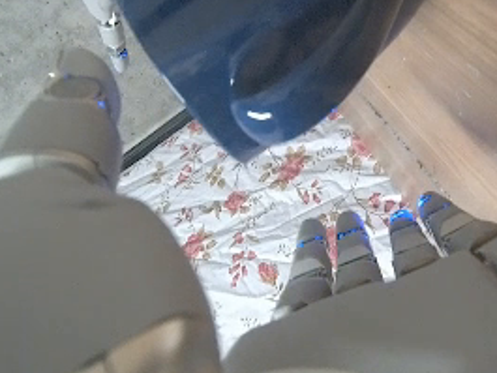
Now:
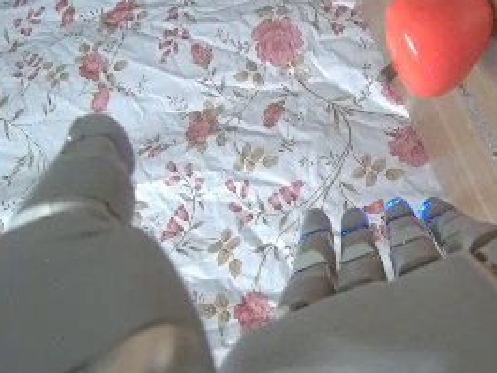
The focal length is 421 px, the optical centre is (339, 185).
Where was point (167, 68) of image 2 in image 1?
[238, 291]
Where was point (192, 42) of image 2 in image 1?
[258, 261]
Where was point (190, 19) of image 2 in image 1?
[253, 240]
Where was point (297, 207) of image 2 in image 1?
out of view
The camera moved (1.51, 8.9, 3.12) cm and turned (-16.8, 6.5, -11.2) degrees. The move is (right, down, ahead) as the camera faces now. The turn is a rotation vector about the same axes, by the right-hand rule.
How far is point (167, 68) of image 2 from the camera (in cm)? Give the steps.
Same point in image 1: (238, 291)
Lens distortion: small, but non-square pixels can throw off triangulation
Depth ≈ 70.7 cm
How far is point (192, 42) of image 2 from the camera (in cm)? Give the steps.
Same point in image 1: (258, 261)
Lens distortion: small, but non-square pixels can throw off triangulation
Depth ≈ 71.0 cm
